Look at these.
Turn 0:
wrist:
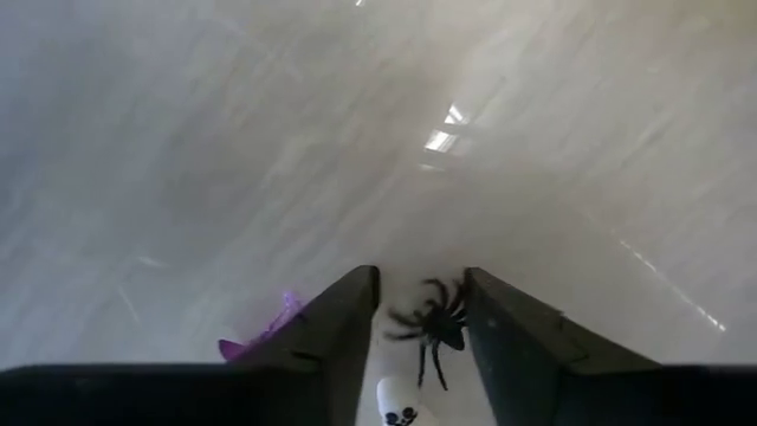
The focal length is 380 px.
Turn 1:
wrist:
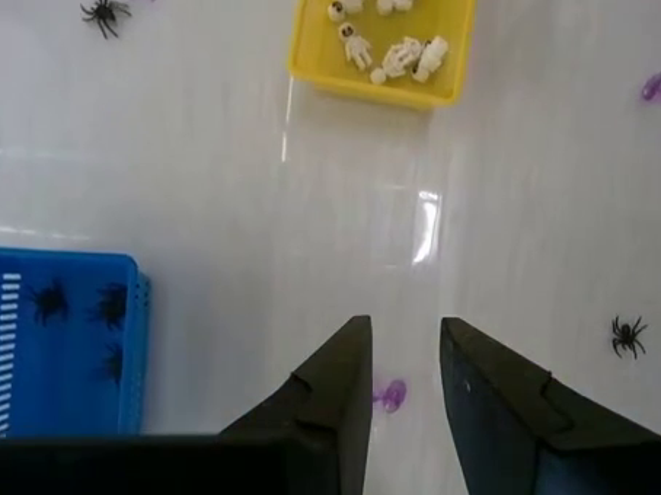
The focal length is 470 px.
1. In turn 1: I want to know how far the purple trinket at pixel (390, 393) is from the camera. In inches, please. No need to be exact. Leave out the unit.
14
